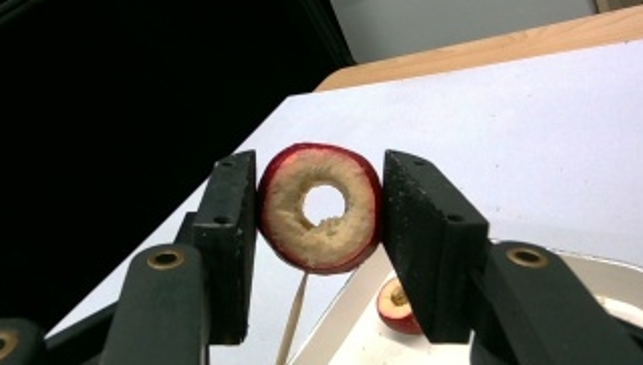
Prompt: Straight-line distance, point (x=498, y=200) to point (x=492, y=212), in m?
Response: Around 0.010 metres.

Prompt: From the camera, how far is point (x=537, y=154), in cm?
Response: Roughly 29.1 centimetres from the viewpoint.

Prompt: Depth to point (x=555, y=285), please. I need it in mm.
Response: Approximately 65 millimetres.

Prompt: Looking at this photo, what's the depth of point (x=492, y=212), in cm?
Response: Approximately 27.3 centimetres.

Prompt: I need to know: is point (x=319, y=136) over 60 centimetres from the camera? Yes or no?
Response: No.

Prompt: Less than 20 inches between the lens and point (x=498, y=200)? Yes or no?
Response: Yes.

